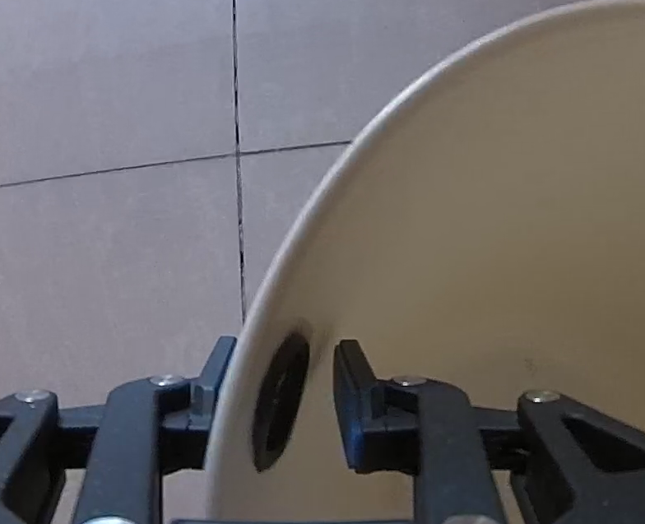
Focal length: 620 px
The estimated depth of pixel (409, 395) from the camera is 10.6 cm.
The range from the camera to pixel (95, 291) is 43.3 cm.
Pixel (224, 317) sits 42.4 cm from the camera.
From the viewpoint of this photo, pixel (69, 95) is 49.1 cm away.
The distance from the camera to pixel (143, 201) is 45.4 cm.
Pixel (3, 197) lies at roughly 46.3 cm from the camera.
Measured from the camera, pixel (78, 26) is 51.6 cm away.
